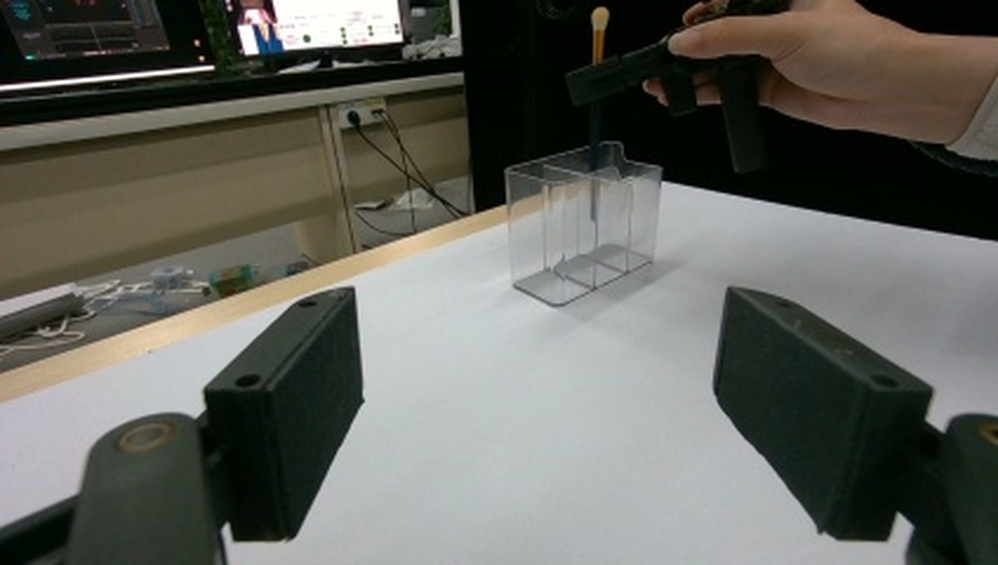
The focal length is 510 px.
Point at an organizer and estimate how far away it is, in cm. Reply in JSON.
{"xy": [613, 231], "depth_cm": 40.9}
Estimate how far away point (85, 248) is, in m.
1.30
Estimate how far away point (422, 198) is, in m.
1.91
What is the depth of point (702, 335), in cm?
35.5
